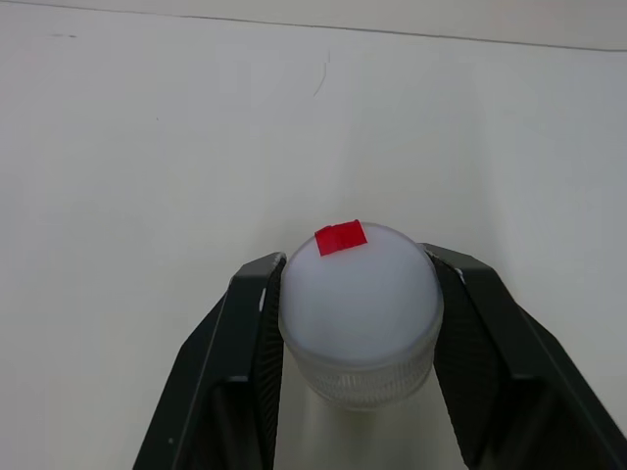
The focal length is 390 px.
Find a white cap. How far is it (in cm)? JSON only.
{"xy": [360, 309], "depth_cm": 7.5}
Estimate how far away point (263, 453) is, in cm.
6.4
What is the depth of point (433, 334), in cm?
7.6
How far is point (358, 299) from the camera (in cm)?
7.6
